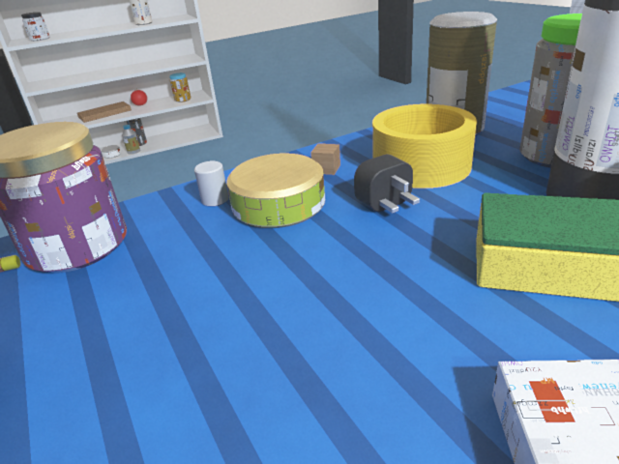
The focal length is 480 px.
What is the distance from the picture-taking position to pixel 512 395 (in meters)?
0.22

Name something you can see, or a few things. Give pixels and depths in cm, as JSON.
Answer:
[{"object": "jar", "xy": [58, 197], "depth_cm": 34.2}, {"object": "cylinder", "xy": [211, 183], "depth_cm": 43.5}, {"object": "block", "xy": [327, 157], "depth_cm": 47.5}, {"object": "can", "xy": [277, 190], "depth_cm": 38.8}]

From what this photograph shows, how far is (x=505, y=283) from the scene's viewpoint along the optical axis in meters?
0.31

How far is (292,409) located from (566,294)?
187 mm

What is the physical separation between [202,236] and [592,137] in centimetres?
31.1

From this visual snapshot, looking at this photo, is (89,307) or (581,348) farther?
(89,307)

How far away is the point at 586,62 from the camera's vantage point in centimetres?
33.9

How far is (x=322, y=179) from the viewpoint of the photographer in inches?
16.30

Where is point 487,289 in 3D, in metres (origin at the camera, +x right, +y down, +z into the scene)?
(0.118, 0.038, 0.318)

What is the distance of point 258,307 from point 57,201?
0.16m

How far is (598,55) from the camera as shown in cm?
32.9

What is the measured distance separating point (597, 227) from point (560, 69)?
17.9 centimetres

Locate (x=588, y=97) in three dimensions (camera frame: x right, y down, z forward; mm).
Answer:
(200, -97, 344)

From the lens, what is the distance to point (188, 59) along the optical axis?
225.8 centimetres

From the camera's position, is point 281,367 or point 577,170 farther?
point 577,170

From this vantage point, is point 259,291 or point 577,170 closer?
point 259,291

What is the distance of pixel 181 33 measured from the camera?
229.6 cm

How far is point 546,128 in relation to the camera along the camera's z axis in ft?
1.43
